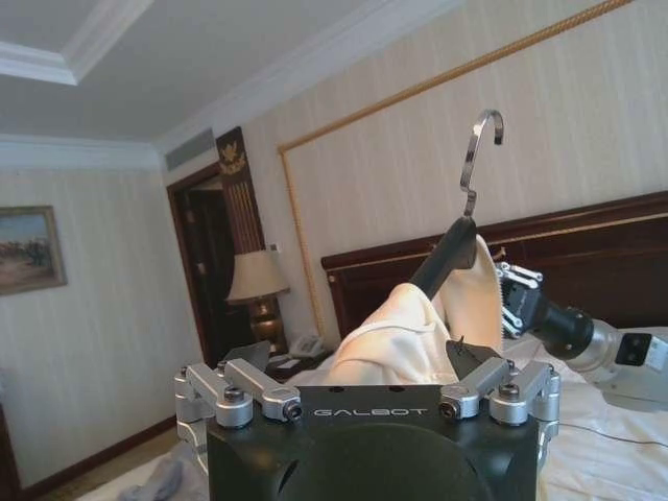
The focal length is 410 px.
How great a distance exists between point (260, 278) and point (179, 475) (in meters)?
1.60

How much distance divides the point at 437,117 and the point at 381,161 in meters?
0.40

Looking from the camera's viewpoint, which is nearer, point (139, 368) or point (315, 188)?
point (315, 188)

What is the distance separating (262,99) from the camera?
2887mm

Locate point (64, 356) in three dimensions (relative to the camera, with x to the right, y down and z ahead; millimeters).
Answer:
(-2005, 741, 3006)

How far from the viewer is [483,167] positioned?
2041 mm

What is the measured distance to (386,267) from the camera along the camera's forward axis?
2.40 m

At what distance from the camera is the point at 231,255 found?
384.8 cm

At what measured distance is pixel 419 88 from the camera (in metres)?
2.18

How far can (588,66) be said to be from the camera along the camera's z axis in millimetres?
1730

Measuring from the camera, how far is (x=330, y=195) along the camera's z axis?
264.3 cm

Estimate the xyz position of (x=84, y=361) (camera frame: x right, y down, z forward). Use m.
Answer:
(-1.917, 0.804, 3.101)

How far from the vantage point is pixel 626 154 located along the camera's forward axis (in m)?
1.70

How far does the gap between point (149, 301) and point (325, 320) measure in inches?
67.11

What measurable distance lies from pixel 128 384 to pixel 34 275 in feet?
3.62

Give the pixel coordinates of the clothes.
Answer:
(403, 339)

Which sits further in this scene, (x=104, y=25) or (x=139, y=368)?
(x=139, y=368)

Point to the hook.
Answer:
[472,152]

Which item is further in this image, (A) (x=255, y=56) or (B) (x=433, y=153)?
(A) (x=255, y=56)
